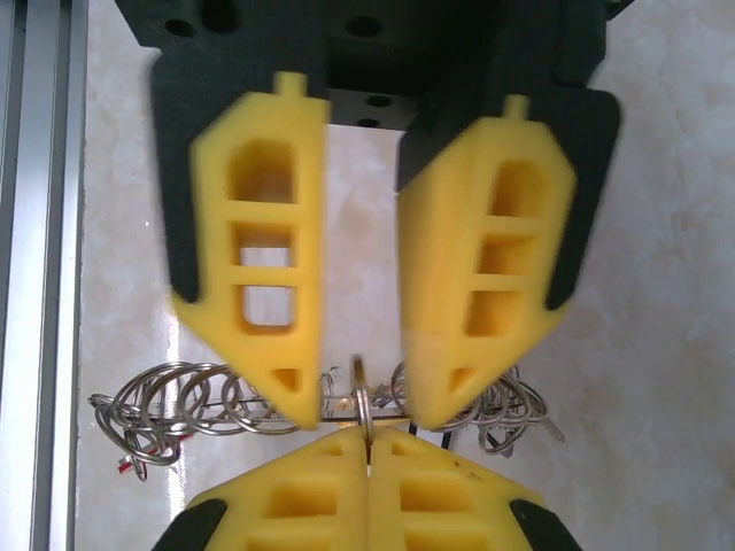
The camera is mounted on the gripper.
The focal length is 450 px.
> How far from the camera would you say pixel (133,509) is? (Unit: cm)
24
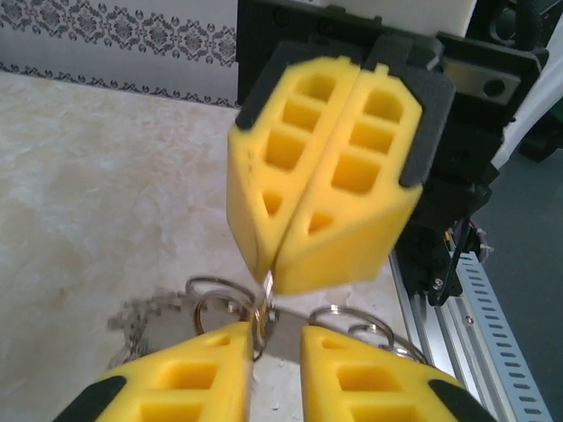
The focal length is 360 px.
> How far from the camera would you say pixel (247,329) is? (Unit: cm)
9
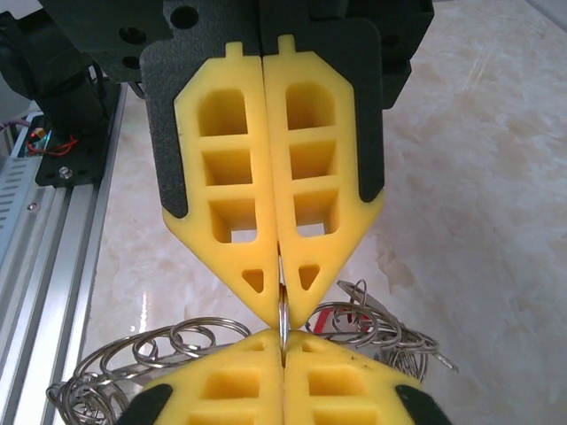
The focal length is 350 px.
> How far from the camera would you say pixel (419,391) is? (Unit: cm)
6
